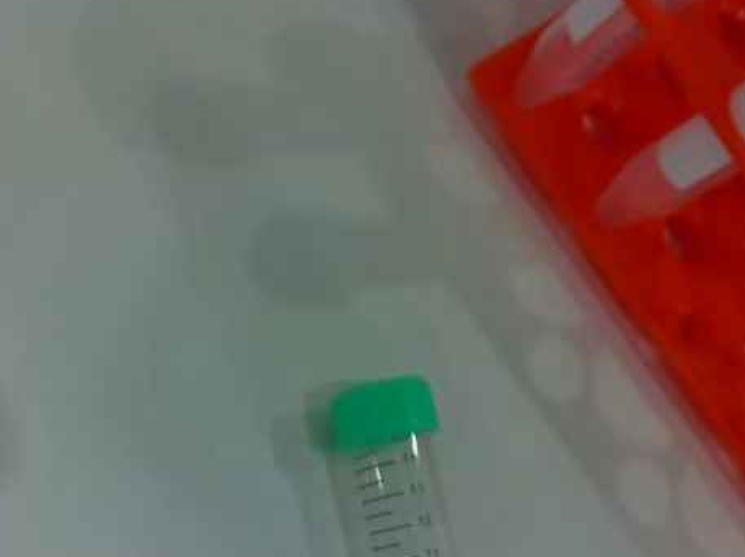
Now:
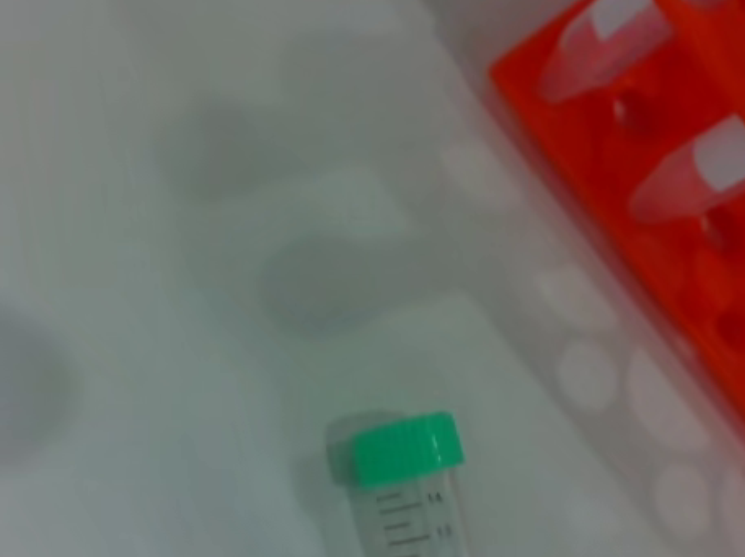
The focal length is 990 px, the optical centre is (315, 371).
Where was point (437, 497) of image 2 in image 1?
[412, 457]
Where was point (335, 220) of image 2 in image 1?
[319, 200]
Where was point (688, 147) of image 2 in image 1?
[653, 148]
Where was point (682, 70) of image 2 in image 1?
[647, 89]
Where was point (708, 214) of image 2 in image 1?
[669, 222]
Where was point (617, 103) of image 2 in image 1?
[585, 117]
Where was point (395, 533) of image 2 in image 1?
[369, 498]
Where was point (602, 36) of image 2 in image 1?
[575, 39]
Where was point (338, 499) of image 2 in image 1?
[314, 462]
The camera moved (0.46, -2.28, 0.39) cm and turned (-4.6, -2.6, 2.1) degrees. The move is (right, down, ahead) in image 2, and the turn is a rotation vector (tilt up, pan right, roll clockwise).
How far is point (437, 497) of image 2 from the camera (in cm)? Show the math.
Same point in image 1: (412, 457)
Lens distortion: small
Without the rotation = (412, 457) rotated by (4.6, 2.6, -2.1) degrees = (459, 373)
Parallax in y = 373 − 497 = -124 px
Pixels from centre = 373 − 371 = 2 px
Depth = (focal length × move down − pixels from centre × move ahead) / parallax = (990 × (-2.28) − 2 × 0.39) / (-124) = (-2257.2 − 0.78) / (-124) = -2257.98 / (-124) = 18.2 cm
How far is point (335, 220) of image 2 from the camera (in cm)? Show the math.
Same point in image 1: (319, 200)
Lens distortion: small
Without the rotation = (319, 200) rotated by (4.6, 2.6, -2.1) degrees = (357, 116)
Parallax in y = 116 − 220 = -104 px
Pixels from centre = 116 − 371 = -255 px
Depth = (focal length × move down − pixels from centre × move ahead) / parallax = (990 × (-2.28) − (-255) × 0.39) / (-104) = (-2257.2 − (-99.45)) / (-104) = -2157.75 / (-104) = 20.7 cm
